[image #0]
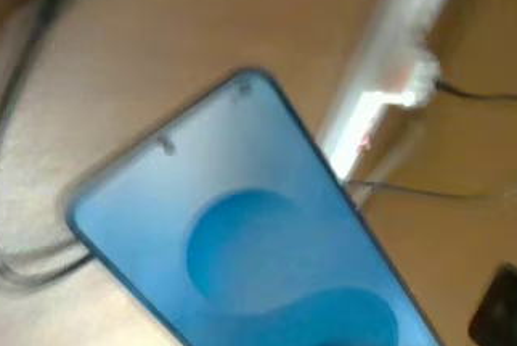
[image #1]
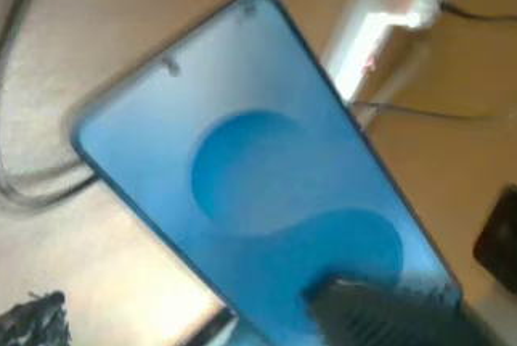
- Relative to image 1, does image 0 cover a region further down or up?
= up
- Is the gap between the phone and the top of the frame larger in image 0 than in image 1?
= yes
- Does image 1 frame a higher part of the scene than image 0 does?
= no
